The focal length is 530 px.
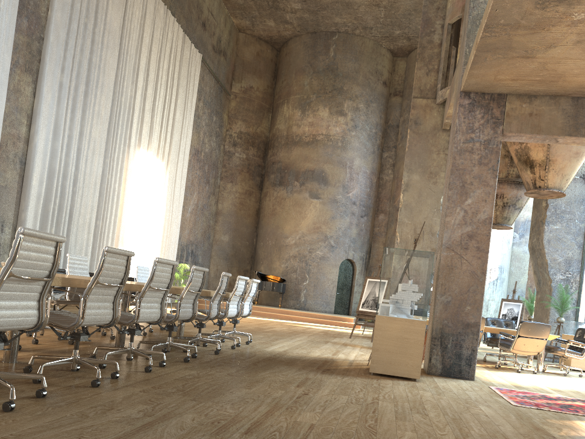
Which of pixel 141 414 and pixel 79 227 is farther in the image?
pixel 79 227

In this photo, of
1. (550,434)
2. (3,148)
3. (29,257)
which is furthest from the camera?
(3,148)

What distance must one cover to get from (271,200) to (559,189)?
12.8 m

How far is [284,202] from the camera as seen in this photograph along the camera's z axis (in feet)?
71.7

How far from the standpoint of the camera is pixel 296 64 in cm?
2282

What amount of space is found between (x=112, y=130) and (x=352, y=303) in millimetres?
11936

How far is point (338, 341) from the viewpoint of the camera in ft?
36.4

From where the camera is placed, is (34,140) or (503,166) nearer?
(34,140)

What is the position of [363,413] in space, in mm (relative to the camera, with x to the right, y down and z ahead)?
(540, 1465, 3864)

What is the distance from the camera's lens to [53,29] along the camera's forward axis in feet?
36.8

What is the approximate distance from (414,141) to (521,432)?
1134 cm

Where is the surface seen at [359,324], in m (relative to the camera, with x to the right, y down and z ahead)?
(1.60, 2.48, 12.35)

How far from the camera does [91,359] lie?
3.98 meters

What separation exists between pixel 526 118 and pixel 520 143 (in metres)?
4.60

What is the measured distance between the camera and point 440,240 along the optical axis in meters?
7.51

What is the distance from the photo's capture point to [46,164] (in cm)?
1106

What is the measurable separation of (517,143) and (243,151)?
13362 millimetres

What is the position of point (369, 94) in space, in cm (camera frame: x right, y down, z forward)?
(314, -504, 2242)

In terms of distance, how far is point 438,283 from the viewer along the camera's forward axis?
7093mm

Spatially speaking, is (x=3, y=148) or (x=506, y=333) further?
(x=3, y=148)

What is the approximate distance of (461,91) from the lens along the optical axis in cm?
747

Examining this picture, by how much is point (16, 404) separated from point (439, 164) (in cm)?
1283

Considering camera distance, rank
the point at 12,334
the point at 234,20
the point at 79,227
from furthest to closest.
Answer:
the point at 234,20 → the point at 79,227 → the point at 12,334
